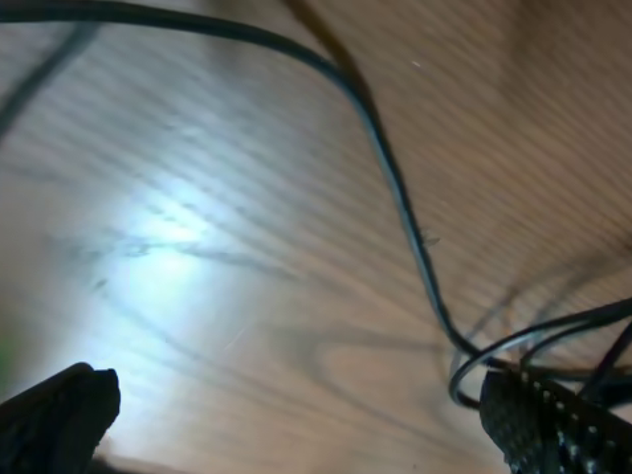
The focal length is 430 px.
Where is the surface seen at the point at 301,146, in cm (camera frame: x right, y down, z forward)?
(-0.5, -3.3, 15.5)

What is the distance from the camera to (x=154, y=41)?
12.9 cm

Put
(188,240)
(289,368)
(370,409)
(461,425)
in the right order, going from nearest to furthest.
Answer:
(188,240)
(289,368)
(370,409)
(461,425)

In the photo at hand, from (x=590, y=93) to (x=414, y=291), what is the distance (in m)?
0.105

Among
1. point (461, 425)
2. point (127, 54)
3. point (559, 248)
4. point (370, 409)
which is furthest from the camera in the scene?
point (461, 425)

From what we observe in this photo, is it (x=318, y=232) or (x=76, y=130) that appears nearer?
(x=76, y=130)

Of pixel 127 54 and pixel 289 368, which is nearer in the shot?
pixel 127 54

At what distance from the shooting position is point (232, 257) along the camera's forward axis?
7.13 inches

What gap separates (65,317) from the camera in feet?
0.627

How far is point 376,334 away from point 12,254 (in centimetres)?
16.7

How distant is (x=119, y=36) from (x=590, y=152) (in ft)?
0.568

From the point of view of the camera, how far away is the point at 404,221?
177 mm

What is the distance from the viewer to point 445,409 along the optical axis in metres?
0.268

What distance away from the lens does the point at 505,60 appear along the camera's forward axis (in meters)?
0.144

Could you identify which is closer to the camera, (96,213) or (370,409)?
(96,213)

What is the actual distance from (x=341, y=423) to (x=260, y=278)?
12.9 centimetres

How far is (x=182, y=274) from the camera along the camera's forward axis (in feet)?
0.604

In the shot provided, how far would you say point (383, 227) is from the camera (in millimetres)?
180

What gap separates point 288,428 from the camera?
0.865 ft

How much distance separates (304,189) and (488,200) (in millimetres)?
76

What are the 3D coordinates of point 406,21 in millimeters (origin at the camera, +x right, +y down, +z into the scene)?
(28, -67, 134)

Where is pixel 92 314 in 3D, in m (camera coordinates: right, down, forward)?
(-0.102, 0.035, 0.192)
